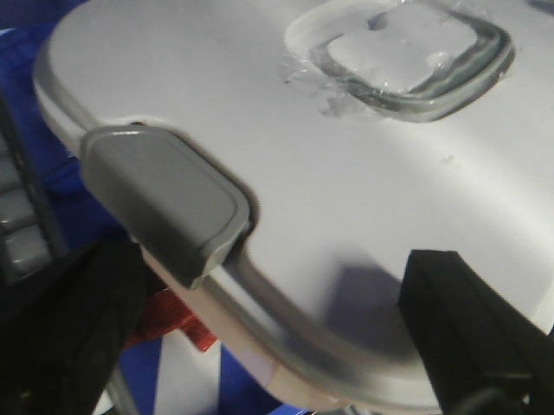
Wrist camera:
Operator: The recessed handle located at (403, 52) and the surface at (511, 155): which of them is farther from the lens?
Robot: recessed handle located at (403, 52)
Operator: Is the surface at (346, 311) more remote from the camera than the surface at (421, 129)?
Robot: No.
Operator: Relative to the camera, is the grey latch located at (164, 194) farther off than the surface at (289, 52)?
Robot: No.
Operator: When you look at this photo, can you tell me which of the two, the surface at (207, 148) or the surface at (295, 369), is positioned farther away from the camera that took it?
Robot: surface at (207, 148)
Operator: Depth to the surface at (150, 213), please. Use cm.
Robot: 12.6
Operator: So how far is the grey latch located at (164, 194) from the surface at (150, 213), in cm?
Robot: 0.7
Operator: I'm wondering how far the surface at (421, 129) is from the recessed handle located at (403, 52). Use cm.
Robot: 3.7
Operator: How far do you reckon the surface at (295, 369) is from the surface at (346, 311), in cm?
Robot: 1.9
